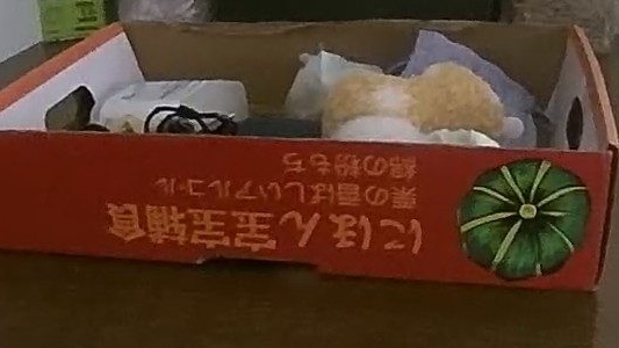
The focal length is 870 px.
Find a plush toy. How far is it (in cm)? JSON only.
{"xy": [443, 104], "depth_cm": 46.2}
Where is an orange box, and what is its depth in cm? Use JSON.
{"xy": [455, 214], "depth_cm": 38.2}
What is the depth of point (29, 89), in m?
0.503
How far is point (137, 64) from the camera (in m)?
0.638
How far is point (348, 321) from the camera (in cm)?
38.1
